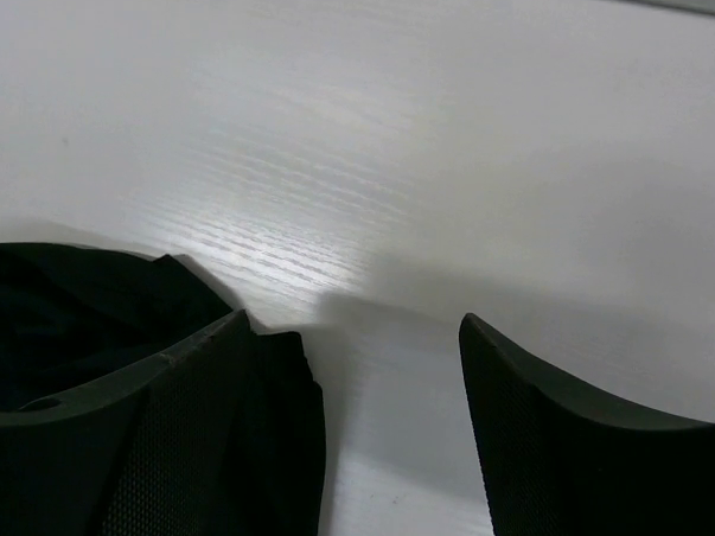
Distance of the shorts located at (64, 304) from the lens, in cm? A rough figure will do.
20 centimetres
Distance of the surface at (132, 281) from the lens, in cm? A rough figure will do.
20 centimetres
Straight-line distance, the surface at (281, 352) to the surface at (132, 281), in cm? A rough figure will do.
7 centimetres
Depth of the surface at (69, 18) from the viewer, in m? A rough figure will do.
0.21 metres
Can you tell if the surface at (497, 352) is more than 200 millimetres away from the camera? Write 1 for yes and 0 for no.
0
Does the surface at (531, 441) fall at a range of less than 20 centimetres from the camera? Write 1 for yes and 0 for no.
1
